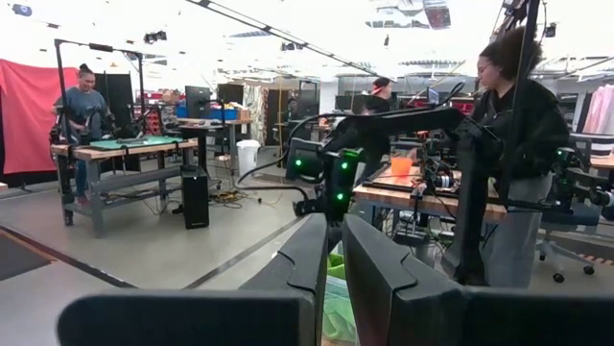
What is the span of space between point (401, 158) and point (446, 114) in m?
1.81

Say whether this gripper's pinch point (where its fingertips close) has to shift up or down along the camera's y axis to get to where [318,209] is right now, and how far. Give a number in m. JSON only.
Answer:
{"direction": "down", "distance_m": 0.043}

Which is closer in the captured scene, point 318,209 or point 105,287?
point 318,209

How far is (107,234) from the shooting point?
319.1 centimetres

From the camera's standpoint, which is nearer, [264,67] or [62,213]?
[62,213]

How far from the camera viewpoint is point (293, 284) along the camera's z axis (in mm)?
60

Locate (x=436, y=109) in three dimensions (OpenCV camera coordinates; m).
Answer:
(0.230, -0.120, 0.560)

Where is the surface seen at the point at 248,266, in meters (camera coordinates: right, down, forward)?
(-0.520, 0.788, 2.690)

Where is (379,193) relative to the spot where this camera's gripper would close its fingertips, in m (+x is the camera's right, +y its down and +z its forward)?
(0.384, 0.082, 1.631)

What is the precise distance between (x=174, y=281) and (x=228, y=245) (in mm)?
734

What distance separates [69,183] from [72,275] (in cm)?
135.4

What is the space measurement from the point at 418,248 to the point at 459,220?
218.5cm

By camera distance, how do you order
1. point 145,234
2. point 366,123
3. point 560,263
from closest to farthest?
1. point 366,123
2. point 560,263
3. point 145,234

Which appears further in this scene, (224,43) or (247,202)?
(224,43)

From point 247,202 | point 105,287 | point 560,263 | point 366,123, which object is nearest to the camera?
point 366,123

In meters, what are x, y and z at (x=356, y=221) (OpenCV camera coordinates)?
(0.015, 0.014, 0.096)

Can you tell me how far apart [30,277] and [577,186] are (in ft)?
11.76

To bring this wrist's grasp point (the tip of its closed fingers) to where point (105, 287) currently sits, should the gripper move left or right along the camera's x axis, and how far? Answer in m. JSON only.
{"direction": "left", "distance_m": 1.515}

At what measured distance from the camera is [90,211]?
3097 millimetres

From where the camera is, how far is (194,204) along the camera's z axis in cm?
344.3

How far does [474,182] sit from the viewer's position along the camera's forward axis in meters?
0.58

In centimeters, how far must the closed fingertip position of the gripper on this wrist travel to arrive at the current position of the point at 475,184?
56.4

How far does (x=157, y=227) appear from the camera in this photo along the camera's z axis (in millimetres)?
3425

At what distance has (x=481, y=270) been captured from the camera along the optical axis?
62.2 cm

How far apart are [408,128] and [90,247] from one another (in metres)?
3.28

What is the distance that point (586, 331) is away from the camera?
1.43 inches

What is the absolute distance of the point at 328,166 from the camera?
575 mm
